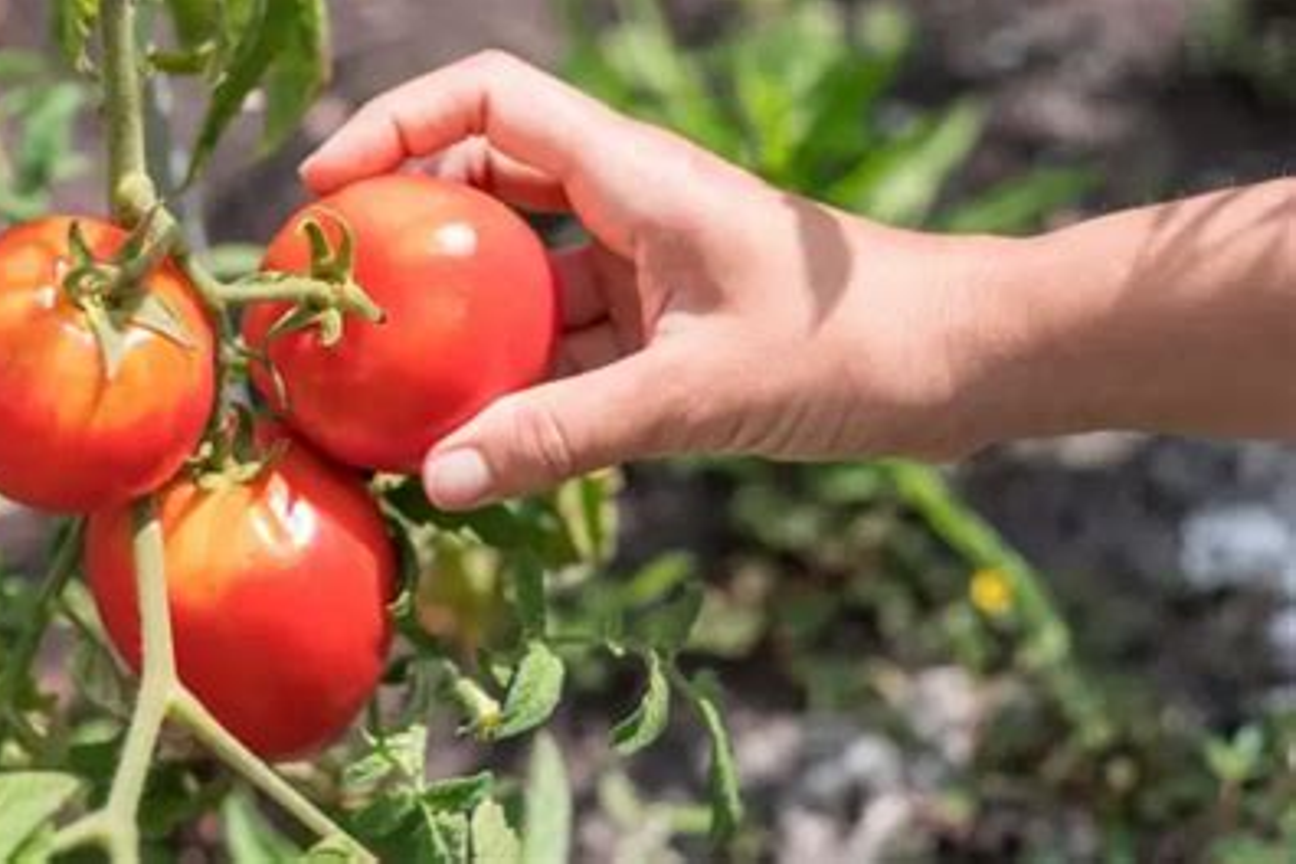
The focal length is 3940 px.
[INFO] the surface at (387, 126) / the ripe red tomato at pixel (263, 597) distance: 151 mm
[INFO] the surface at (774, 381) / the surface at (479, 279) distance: 101 mm
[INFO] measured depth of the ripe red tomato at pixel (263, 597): 908 mm
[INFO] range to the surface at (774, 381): 987 mm
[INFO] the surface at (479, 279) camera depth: 921 mm
